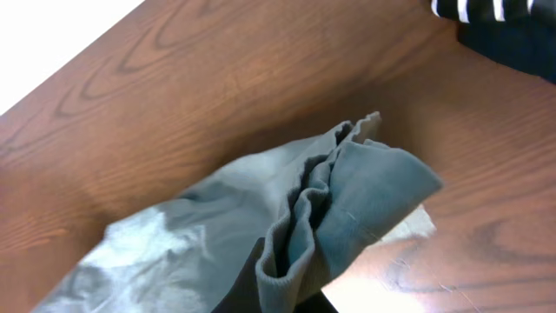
Q: Which one is less deep in the scene, the spot at pixel <91, 139> or the spot at pixel <521, 204>?
A: the spot at pixel <521, 204>
Q: Range to the spot at pixel <41, 56>?
A: 56.1 cm
Q: Which of the spot at pixel <234, 165> or the spot at pixel <82, 190> is the shorter distance from the camera?
A: the spot at pixel <234, 165>
Q: what depth is the spot at pixel <170, 138> at
A: 45.1 cm
Q: The spot at pixel <417, 155> — depth?
A: 30.6 cm
Q: Now find how far the spot at pixel <234, 165> is from the spot at pixel <41, 56>.
A: 50.1 cm
Q: Any idea how far the spot at pixel <521, 204> is from the spot at pixel <82, 190>?
A: 64.9 cm
